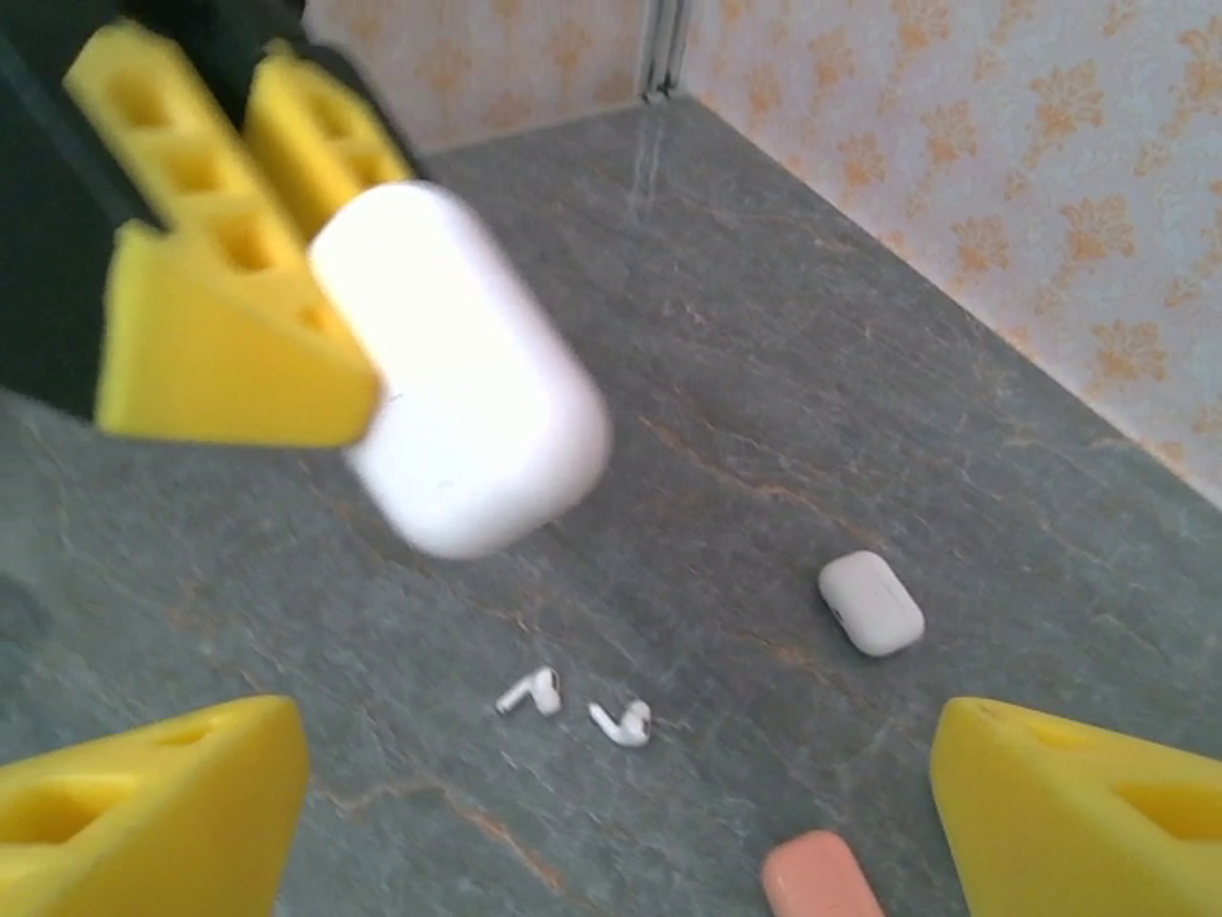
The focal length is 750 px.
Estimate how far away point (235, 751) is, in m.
0.078
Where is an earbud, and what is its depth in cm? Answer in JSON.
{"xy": [631, 734], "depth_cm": 36.6}
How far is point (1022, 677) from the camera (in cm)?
42.3
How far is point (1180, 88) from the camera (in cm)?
47.5
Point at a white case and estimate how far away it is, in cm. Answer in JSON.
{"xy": [489, 434], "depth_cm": 11.5}
